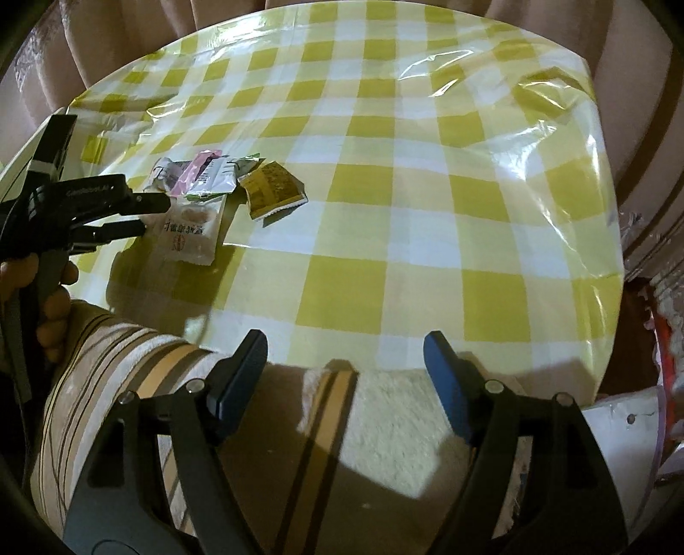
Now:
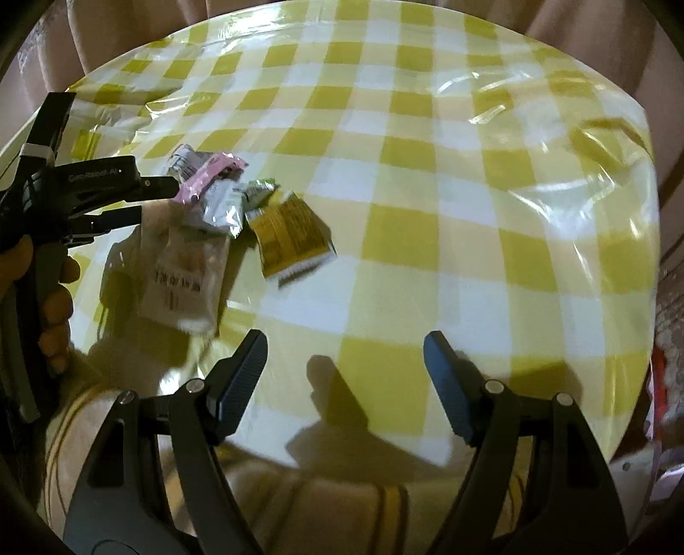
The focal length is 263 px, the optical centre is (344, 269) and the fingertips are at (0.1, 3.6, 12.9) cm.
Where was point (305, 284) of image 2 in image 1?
[283, 222]
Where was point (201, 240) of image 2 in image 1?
[203, 201]
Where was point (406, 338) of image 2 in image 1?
[363, 255]
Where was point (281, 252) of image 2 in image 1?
[264, 200]
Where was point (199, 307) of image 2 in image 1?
[201, 245]
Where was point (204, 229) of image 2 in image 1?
[205, 193]
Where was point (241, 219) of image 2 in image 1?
[234, 182]
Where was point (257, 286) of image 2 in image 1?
[247, 228]
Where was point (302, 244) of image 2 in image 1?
[281, 193]
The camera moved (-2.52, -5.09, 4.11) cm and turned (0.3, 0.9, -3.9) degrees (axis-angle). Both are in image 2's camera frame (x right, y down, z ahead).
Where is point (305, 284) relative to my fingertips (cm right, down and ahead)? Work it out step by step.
Same point in image 1: (283, 222)
Lens distortion: small
Without the rotation = (283, 222) rotated by (-0.3, -0.9, 3.9) degrees = (282, 219)
Shift in y = 219 - 284 = -65 px
Pixels from centre = 219 - 269 = -50 px
Depth = (focal length × move down - pixels from centre × move ahead) / shift = (263 × (-5.09) - (-50) × 4.11) / (-65) = (-1338.67 - (-205.5)) / (-65) = -1133.17 / (-65) = 17.4 cm
Right of the camera = (x - centre x) × depth / focal length = (305 - 344) × 17.4 / 263 = -2.6 cm
Down from the camera = (y - centre y) × depth / focal length = (284 - 269) × 17.4 / 263 = 1.0 cm
Offset = (right, down, depth) - fingertips = (-2.6, 1.0, 17.4) - (0.1, 3.6, 12.9) = (-2.7, -2.6, 4.5) cm
Between the fingers? no
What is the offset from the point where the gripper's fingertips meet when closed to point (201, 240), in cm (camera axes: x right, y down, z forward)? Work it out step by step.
Same point in image 1: (203, 201)
Lens distortion: too large to triangulate
Depth ≈ 17.2 cm
Right of the camera ≈ -10.5 cm
Down from the camera ≈ -2.1 cm
Offset = (right, down, depth) - fingertips = (-10.5, -2.1, 17.2) - (0.1, 3.6, 12.9) = (-10.6, -5.7, 4.3) cm
Between the fingers? no
